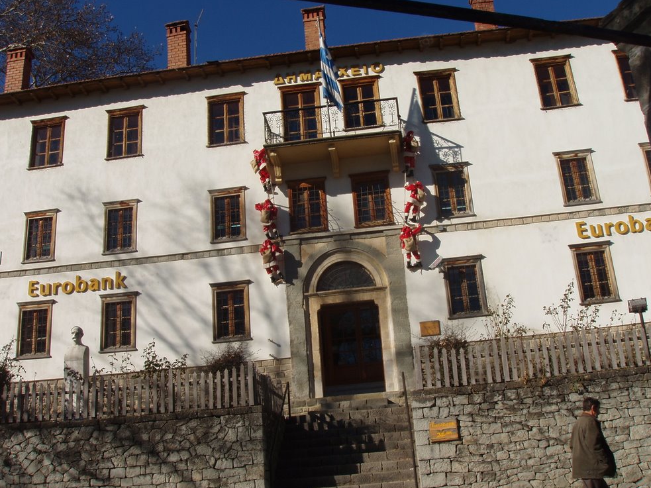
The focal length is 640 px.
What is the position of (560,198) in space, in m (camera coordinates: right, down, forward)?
(6.65, -1.27, 18.01)

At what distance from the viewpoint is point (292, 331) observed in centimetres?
1771

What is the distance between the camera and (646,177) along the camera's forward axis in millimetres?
17891

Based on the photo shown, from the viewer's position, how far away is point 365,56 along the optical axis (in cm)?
1968

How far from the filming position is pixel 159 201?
19302 millimetres

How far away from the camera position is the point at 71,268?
1902cm

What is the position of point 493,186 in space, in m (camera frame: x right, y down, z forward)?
(4.83, -1.65, 18.30)

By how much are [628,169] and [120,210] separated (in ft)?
49.0

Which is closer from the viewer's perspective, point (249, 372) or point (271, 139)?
point (249, 372)

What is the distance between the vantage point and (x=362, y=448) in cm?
1303

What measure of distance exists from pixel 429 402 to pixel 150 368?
8.69 m

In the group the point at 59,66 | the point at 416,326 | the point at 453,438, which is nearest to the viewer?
the point at 453,438

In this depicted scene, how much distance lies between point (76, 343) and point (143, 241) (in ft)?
16.3

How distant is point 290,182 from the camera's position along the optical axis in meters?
18.8

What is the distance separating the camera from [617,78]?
1884cm

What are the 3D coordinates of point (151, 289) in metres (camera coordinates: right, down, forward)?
(-5.04, 1.32, 18.51)

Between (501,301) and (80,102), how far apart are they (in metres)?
14.5

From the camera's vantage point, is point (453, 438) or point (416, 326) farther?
point (416, 326)

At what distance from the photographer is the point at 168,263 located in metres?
18.7

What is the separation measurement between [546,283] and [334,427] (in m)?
7.22

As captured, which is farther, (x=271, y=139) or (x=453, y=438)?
(x=271, y=139)

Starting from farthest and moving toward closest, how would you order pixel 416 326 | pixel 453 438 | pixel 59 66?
pixel 59 66, pixel 416 326, pixel 453 438

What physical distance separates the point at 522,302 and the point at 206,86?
11.6 m
